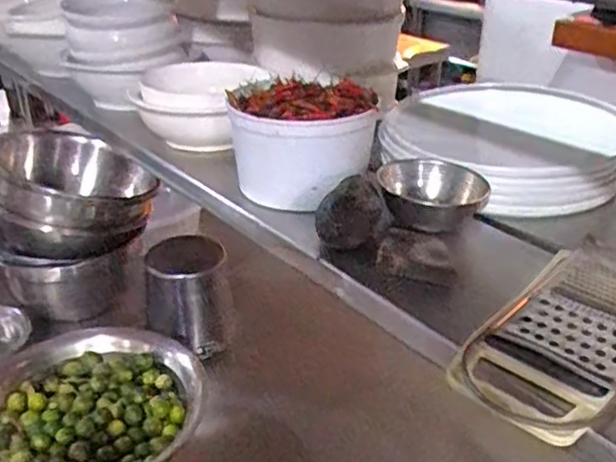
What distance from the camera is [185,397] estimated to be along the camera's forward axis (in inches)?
32.32

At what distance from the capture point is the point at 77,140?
3.543ft

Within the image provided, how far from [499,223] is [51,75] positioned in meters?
0.884

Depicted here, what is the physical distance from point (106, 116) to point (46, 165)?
0.138 m

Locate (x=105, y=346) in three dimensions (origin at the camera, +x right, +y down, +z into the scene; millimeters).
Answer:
(-278, 159, 899)

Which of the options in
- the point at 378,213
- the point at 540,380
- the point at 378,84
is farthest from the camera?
the point at 378,84

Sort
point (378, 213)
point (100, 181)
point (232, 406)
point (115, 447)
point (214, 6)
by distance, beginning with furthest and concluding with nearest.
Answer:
point (214, 6), point (100, 181), point (232, 406), point (115, 447), point (378, 213)

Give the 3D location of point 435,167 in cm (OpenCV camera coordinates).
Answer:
(13.9, -6.9, 71.3)

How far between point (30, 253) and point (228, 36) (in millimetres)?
459

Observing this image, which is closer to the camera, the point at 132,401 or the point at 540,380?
the point at 540,380

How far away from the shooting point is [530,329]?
0.514 metres

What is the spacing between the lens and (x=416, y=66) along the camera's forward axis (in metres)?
2.723

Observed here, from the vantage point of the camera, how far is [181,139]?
2.818 ft

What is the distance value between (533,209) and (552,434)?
35.9cm

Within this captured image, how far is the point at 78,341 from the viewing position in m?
0.905

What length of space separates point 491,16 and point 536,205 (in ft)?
6.683

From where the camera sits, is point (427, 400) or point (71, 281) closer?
point (427, 400)

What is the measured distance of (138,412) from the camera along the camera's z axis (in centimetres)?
81.7

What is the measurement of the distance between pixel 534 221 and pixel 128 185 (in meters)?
0.674

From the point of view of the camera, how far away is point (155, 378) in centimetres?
85.7

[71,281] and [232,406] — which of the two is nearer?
[232,406]

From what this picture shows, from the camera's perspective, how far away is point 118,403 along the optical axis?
825 millimetres

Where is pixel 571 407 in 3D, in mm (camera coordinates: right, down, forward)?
(180, 121, 450)
